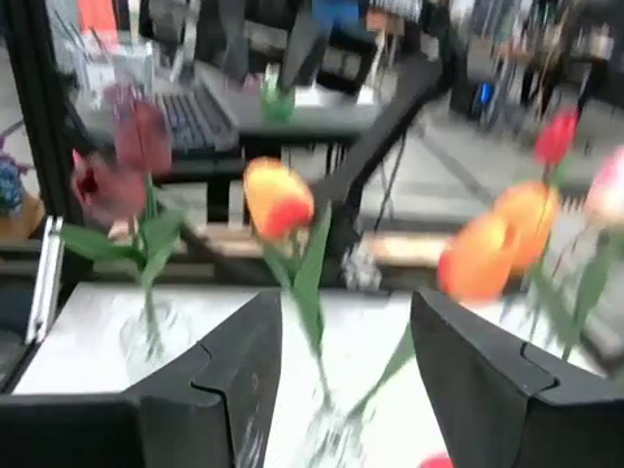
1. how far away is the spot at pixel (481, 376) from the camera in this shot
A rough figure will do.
Roughly 7 cm.
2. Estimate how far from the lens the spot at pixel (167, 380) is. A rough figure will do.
The spot at pixel (167, 380) sits about 6 cm away.
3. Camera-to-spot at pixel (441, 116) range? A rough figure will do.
The depth is 497 cm.
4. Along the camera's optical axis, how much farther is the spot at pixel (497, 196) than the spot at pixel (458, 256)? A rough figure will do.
Something like 300 cm.
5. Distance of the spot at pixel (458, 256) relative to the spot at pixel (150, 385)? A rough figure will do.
The distance is about 16 cm.
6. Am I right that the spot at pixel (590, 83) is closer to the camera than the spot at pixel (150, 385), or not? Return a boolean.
false
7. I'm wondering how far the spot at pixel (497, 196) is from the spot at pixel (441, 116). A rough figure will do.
Straight line: 209 cm.
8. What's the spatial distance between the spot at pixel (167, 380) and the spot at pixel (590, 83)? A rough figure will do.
Around 531 cm.
